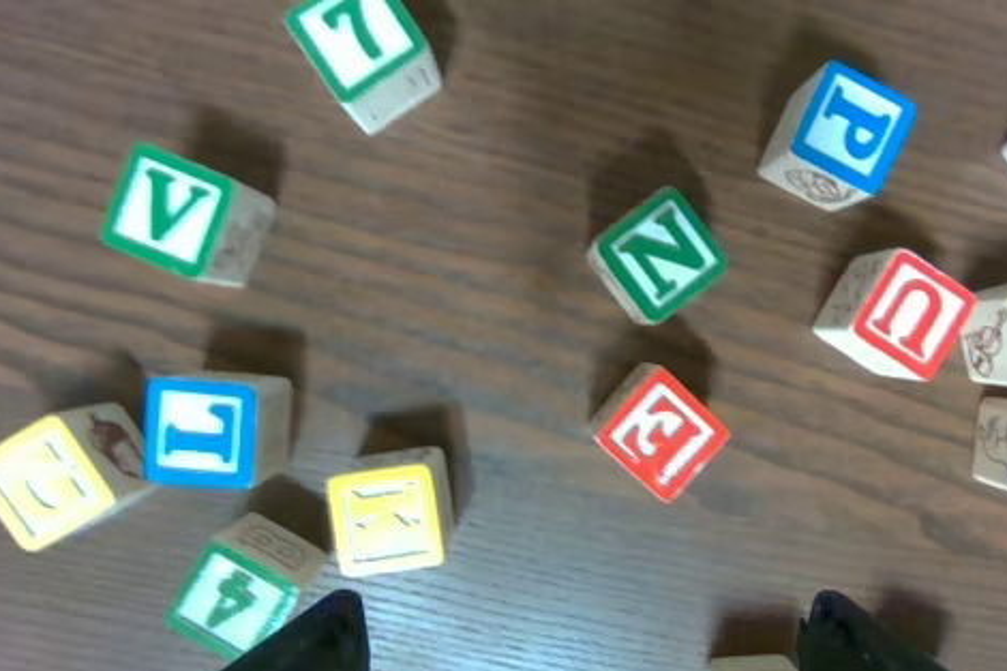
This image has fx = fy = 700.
### open gripper how much for the blue block at (858, 118), in centimeters? No need to be exact. Just the number.
3

### How far off is the blue block at (858, 118) from whoever took this picture, in centimeters? No need to be exact. Just the number.
20

